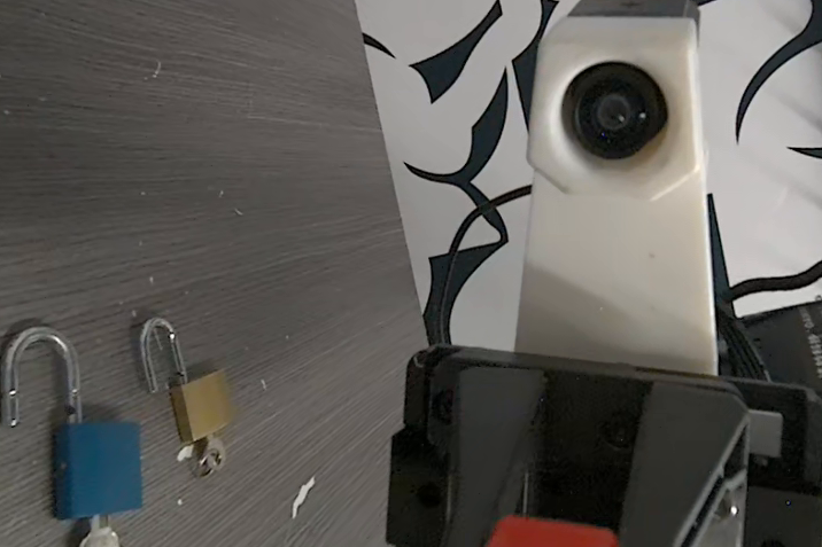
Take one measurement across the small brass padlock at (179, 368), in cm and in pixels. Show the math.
Real size ≈ 7.4 cm
Edge pixels: (151, 319), (226, 451)
Apparent size = √((226 - 151)² + (451 - 319)²) = 152 px
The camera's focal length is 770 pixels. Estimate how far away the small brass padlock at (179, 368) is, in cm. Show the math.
Depth = focal length · real size / apparent size = 770 · 7.4 / 152 = 37.5 cm
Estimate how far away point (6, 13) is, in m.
0.323
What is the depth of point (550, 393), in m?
0.171
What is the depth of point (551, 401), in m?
0.171
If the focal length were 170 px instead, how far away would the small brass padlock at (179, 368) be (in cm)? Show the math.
Depth = focal length · real size / apparent size = 170 · 7.4 / 152 = 8.3 cm
